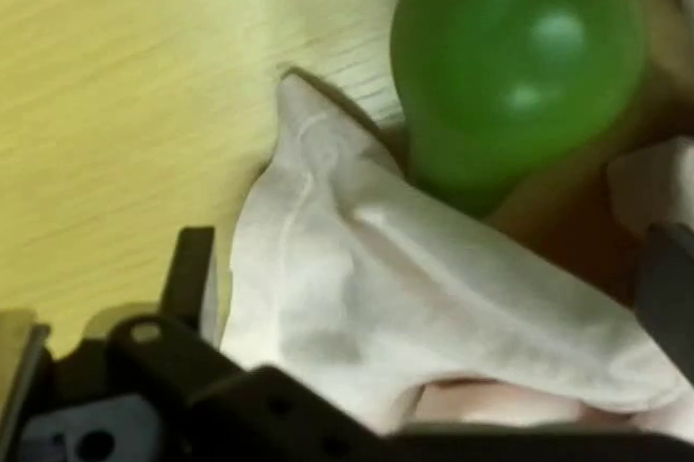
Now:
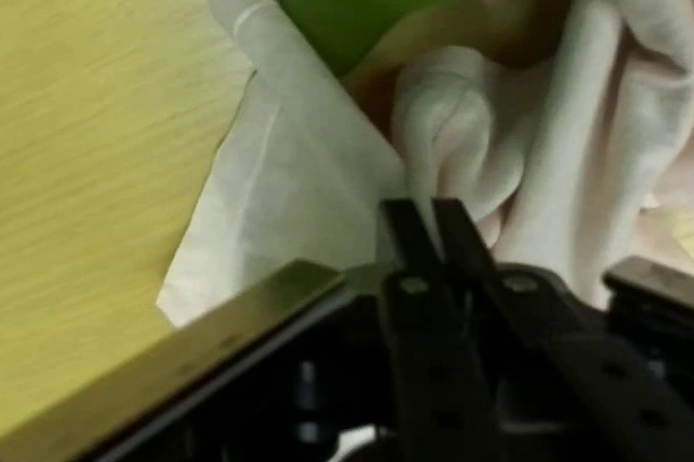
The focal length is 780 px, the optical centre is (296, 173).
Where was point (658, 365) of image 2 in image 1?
on the gripper
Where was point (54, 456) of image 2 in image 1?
on the gripper
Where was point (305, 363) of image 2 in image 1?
on the gripper
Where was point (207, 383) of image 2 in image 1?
on the gripper
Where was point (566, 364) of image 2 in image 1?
on the gripper
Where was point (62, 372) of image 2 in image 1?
hidden
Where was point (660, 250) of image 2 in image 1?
out of view
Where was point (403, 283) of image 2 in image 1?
on the gripper
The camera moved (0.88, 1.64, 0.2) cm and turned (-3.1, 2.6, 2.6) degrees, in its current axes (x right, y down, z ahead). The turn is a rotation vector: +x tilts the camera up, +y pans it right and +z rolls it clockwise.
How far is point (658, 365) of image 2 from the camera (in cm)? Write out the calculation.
Match in image 1: it moves with the camera, so can't triangulate
Depth by eye ≈ 11.6 cm
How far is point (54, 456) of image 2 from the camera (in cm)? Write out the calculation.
Match in image 1: it moves with the camera, so can't triangulate
Depth by eye ≈ 8.8 cm
